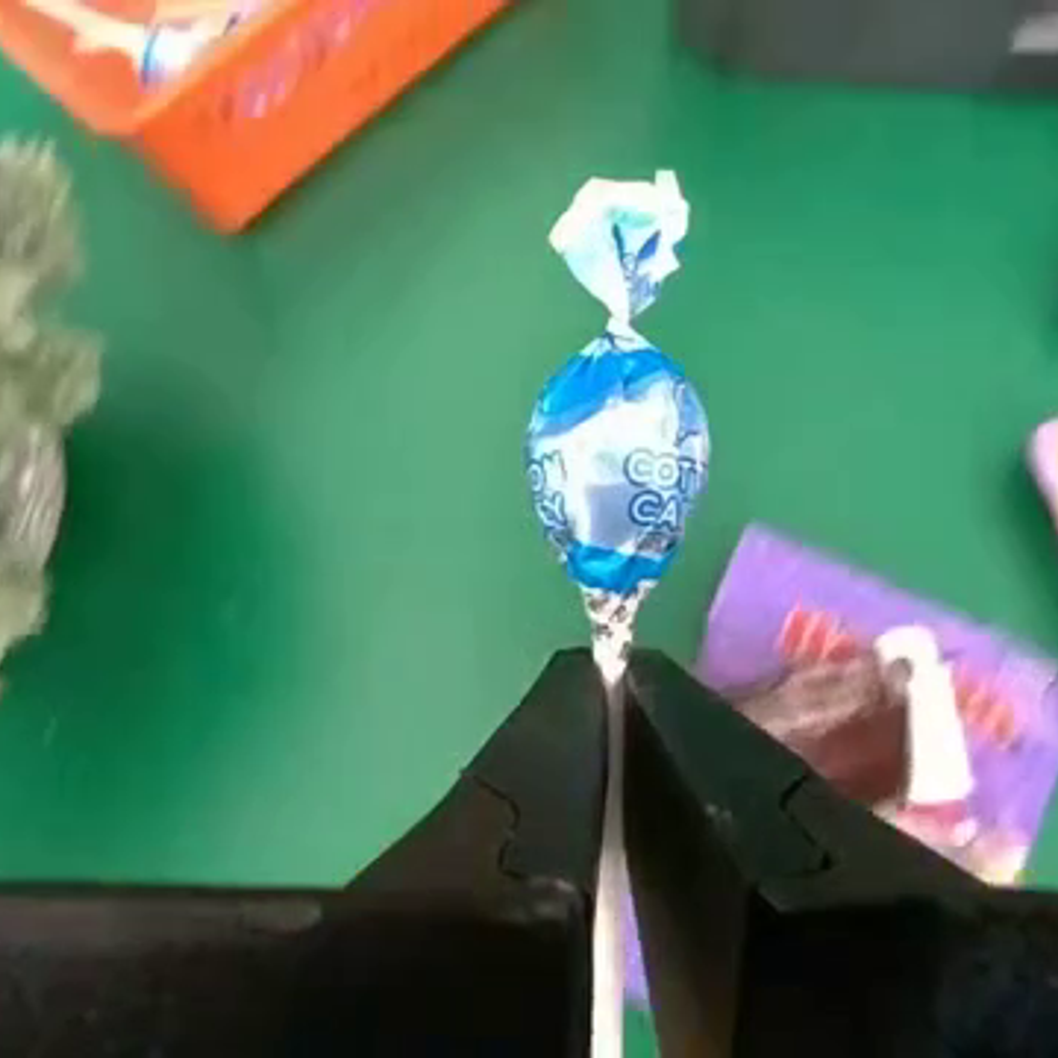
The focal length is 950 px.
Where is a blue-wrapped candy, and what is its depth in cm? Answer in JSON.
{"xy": [621, 427], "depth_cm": 9.7}
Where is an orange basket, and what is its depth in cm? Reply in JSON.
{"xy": [242, 121], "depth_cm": 22.1}
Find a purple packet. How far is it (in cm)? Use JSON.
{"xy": [803, 612], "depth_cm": 19.3}
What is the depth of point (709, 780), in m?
0.073
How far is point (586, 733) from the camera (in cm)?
8.2
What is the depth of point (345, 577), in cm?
21.6
